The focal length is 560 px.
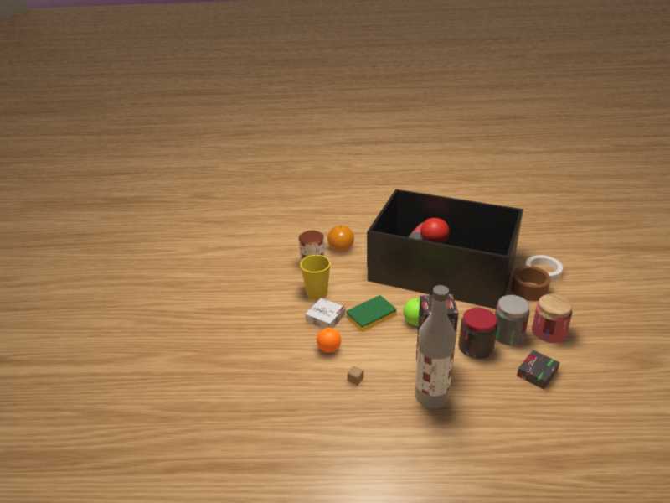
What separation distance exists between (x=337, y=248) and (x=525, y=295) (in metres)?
0.56

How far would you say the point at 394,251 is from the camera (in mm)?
1539

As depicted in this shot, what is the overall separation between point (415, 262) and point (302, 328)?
35.2cm

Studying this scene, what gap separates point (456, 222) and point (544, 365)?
0.55 meters

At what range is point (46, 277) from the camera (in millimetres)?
1704

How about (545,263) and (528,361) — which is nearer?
(528,361)

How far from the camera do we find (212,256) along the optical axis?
1.77m

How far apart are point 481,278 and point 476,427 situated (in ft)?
1.37

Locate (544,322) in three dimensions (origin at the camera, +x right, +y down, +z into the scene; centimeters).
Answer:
(50.9, 17.2, 136.8)

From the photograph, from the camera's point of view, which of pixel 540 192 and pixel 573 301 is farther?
pixel 540 192

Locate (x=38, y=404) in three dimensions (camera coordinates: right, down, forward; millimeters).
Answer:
(-679, 351, 1293)

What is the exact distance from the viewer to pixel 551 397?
125.5cm

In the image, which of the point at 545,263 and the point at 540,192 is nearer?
the point at 545,263

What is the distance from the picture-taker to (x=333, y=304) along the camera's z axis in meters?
1.51

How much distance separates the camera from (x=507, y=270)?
1431 mm

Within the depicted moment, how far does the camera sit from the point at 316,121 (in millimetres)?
2684

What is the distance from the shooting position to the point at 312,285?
153.3cm
